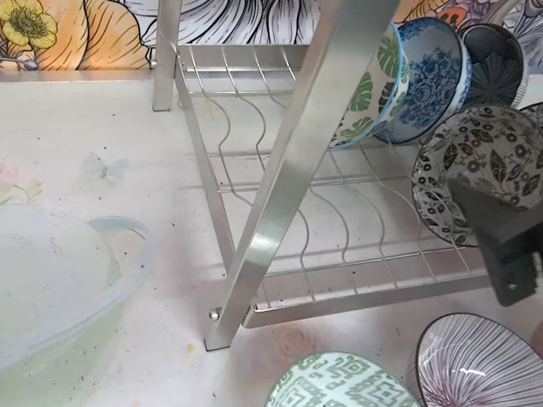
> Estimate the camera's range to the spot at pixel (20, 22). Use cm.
The spot at pixel (20, 22) sits about 42.6 cm away.
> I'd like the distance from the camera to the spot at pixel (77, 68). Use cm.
The camera is 49.0 cm from the spot at pixel (77, 68).
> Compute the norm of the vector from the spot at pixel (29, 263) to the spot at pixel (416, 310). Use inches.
Close to 13.7 in.
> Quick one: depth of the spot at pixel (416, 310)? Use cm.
Roughly 40.3 cm from the viewpoint.
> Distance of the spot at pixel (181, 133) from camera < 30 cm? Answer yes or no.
No.
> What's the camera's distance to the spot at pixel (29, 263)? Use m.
I'd estimate 0.316 m.
